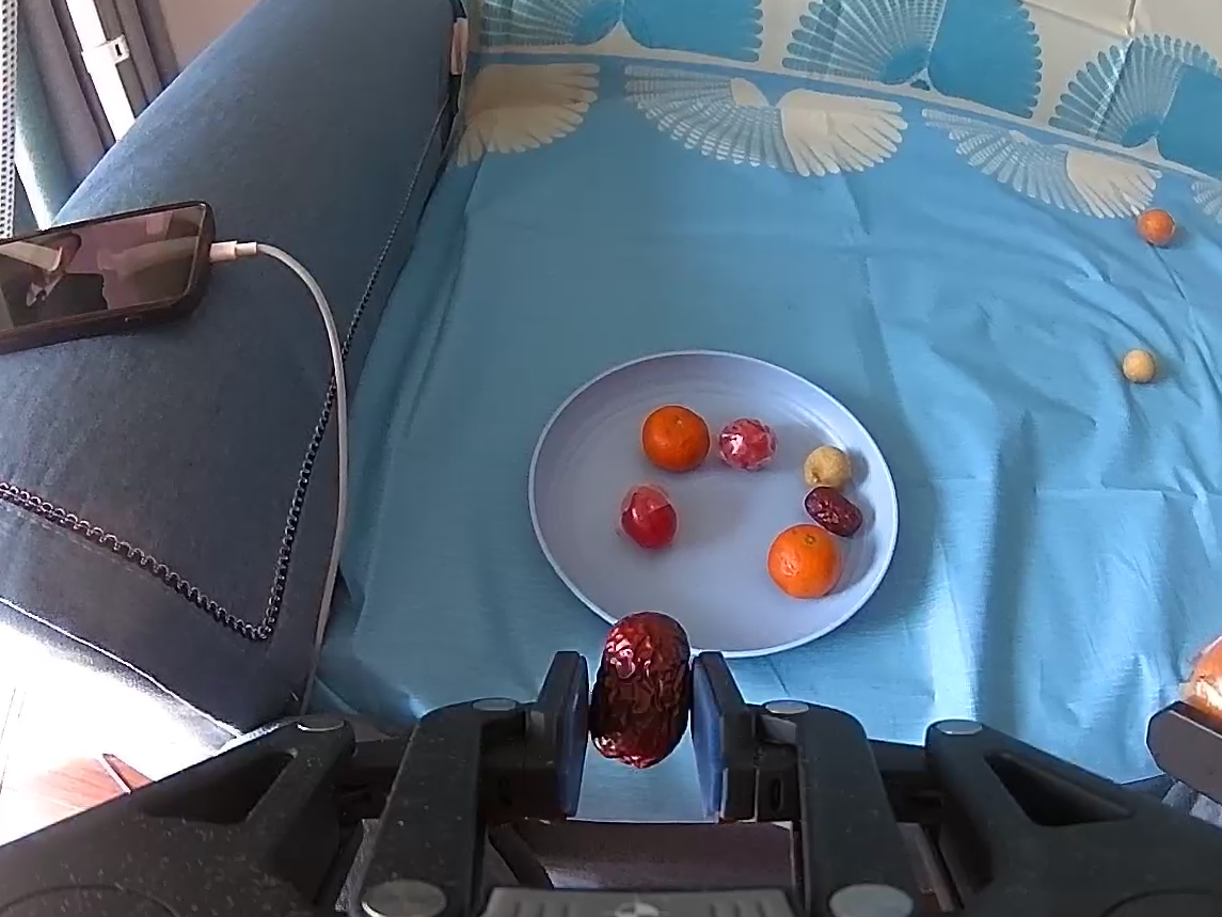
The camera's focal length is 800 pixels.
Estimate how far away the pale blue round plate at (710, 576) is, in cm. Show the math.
Actual size: about 20.0 cm
Opposite edges: (537, 443), (890, 557)
Apparent size = sqrt((890 - 537)^2 + (557 - 443)^2) = 371 px
Distance = focal length * actual size / apparent size = 800 * 20.0 / 371 = 43.1 cm
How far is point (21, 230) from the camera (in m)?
0.645
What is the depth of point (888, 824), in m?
0.073
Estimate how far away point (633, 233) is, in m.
0.583
